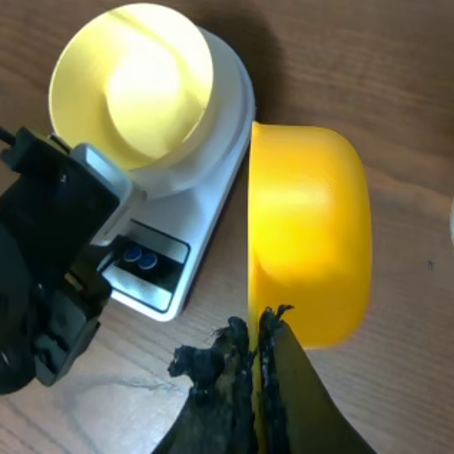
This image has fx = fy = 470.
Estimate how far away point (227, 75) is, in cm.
33.4
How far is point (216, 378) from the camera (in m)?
0.075
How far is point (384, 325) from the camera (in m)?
0.321
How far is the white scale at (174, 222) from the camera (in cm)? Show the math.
Physical span ~ 20.6 cm
Opposite edges: (130, 306), (232, 50)
Apparent span = sqrt((232 - 130)**2 + (306 - 50)**2) = 276 px
Distance from the camera = focal length * physical span / apparent span = 470 * 20.6 / 276 = 35.1 cm
